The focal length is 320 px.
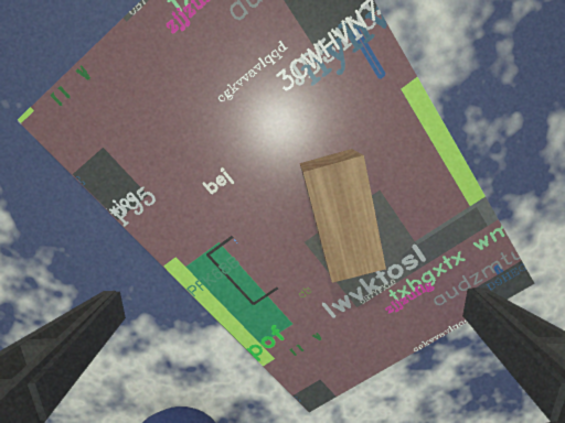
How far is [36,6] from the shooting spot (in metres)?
0.136

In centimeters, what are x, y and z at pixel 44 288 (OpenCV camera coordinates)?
(-13.5, 4.3, 17.9)

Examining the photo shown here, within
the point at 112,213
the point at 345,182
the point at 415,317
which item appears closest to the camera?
the point at 345,182

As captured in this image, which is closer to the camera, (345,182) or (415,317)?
(345,182)

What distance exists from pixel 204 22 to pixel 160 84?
3.2 centimetres

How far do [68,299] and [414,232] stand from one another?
195mm

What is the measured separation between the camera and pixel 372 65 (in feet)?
0.452

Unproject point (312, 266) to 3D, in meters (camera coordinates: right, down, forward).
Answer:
(0.016, 0.029, 0.168)

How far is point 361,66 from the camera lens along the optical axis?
0.138m

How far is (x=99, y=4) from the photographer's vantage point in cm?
13.6

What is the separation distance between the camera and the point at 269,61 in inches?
5.36

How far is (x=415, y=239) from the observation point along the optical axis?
164 millimetres

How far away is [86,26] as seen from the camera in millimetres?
139

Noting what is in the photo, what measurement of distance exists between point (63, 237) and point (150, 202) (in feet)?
0.190

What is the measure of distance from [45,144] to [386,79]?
157 mm

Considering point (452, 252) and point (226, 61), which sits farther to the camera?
point (452, 252)

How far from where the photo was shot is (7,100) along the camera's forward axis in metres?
0.148

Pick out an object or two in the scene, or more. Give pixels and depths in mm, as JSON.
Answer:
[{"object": "block", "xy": [344, 214], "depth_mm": 137}, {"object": "book", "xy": [231, 188], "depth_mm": 154}]
